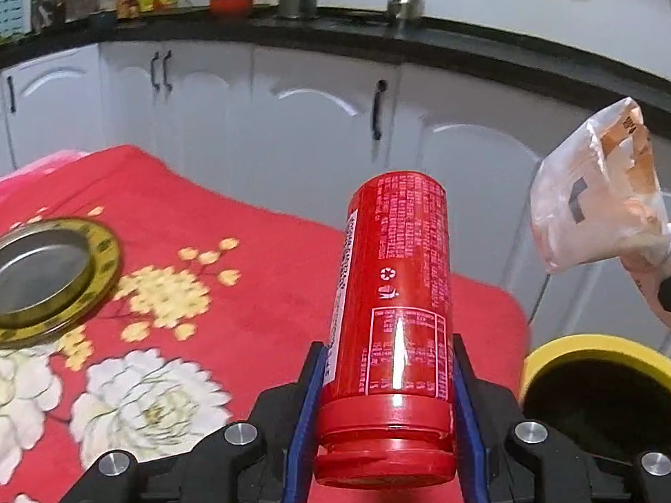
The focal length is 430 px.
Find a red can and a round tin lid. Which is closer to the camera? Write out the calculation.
Red can: at (392, 312), depth ~ 10.1 cm
Round tin lid: at (34, 281), depth ~ 29.9 cm
Depths: 10.1 < 29.9
Closer to the camera: red can
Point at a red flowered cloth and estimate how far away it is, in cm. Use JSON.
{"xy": [36, 367], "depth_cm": 22.7}
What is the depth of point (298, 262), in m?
0.387
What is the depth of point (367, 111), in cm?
85.3
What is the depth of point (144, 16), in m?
1.234
